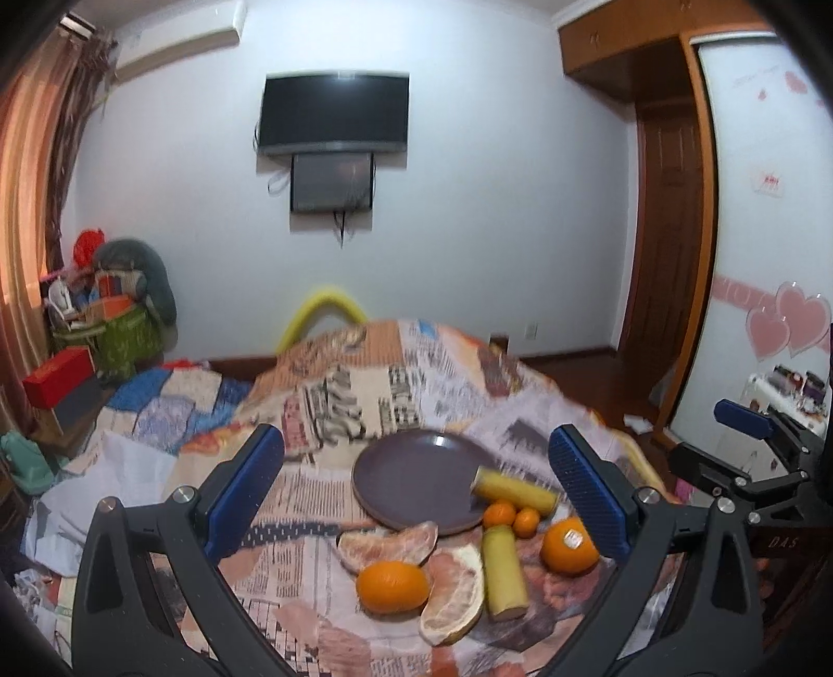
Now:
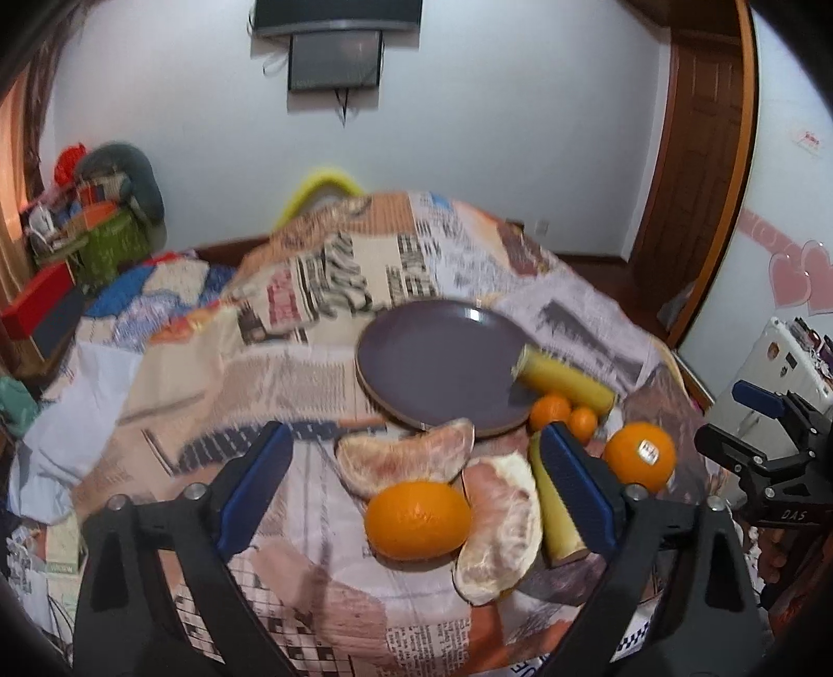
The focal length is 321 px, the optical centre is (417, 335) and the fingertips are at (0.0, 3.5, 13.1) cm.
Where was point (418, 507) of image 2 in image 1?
[389, 575]
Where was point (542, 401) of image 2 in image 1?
[491, 508]
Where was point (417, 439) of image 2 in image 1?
[395, 536]
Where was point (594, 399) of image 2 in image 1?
[537, 501]
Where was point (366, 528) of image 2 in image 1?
[357, 593]
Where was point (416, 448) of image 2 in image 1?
[394, 541]
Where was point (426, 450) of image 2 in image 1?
[401, 543]
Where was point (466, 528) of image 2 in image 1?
[426, 593]
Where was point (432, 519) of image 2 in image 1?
[398, 583]
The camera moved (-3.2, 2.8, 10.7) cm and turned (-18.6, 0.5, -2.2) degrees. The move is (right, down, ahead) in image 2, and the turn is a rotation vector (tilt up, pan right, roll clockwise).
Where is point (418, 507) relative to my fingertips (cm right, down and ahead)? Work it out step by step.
In image 1: (389, 575)
Lens distortion: too large to triangulate
Estimated depth ≈ 15.2 cm
Right of the camera ≈ 0.0 cm
Down from the camera ≈ 9.0 cm
From the fingertips = (right, down, depth) - fingertips = (0.0, 9.0, 15.2) - (0.0, 3.5, 13.1) = (0.0, 5.5, 2.1) cm
Would the fingertips close on that exact spot? no
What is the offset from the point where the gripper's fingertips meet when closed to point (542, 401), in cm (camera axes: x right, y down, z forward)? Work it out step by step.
In image 1: (491, 508)
Lens distortion: noticeable, but triangulation still works here
Corrected for the turn = (491, 508) rotated by (18.6, -0.5, 2.2) degrees = (476, 392)
Disparity in x = 476 - 542 = -66 px
Pixels from centre = 476 - 417 = 59 px
Depth = (focal length · move right - pixels from centre · move ahead) / disparity = (321 · (-3.2) - 59 · 10.7) / (-66) = (-1027.2 - 631.3) / (-66) = -1658.5 / (-66) = 25.1 cm
Right of the camera ≈ 10.5 cm
Down from the camera ≈ 5.5 cm
From the fingertips = (right, down, depth) - fingertips = (10.5, 5.5, 25.1) - (0.0, 3.5, 13.1) = (10.5, 2.0, 12.0) cm
Would the fingertips close on that exact spot? no
